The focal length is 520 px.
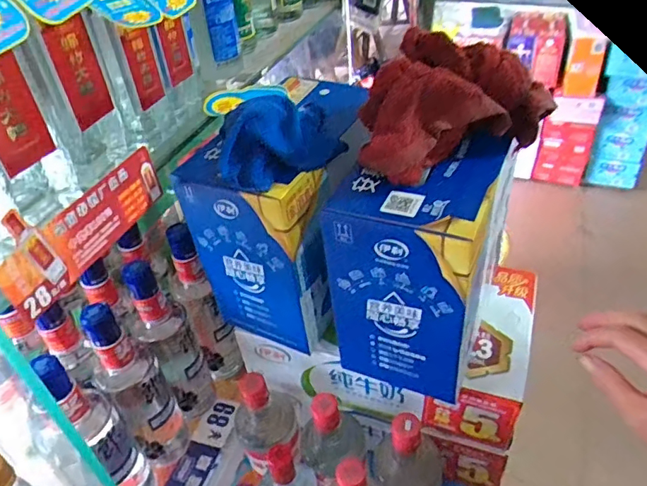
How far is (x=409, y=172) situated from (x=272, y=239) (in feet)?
0.47

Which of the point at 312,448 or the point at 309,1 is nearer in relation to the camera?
the point at 312,448

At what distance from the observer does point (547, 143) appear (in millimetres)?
2113

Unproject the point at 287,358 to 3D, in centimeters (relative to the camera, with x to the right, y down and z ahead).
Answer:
(-4.4, 14.3, 64.0)

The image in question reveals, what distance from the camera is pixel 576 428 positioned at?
3.493 ft

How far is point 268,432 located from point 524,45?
1.94 metres

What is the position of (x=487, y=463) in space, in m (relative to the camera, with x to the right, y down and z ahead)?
(0.198, 0.268, 0.626)

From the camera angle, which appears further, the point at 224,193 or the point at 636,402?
the point at 224,193

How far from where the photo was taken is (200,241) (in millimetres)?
555

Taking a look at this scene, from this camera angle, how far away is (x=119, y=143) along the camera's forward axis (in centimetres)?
49.0

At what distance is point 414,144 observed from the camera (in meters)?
0.44

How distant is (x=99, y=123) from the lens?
0.46 metres

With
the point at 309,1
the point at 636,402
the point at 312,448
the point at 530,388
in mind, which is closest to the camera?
the point at 636,402

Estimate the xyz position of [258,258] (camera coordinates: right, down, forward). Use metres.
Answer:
(-0.065, 0.015, 0.521)

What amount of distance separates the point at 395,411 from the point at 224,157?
36.7 centimetres

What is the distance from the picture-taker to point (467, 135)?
469mm

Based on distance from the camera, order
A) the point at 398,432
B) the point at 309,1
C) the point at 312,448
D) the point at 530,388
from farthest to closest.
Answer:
the point at 530,388 → the point at 309,1 → the point at 312,448 → the point at 398,432

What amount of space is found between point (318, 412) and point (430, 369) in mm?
127

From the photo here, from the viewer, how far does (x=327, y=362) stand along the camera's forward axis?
24.17 inches

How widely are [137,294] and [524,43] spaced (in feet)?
6.45

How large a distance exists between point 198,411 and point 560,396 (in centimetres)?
72.7

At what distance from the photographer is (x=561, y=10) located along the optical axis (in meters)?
2.08

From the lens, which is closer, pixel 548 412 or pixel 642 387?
pixel 642 387
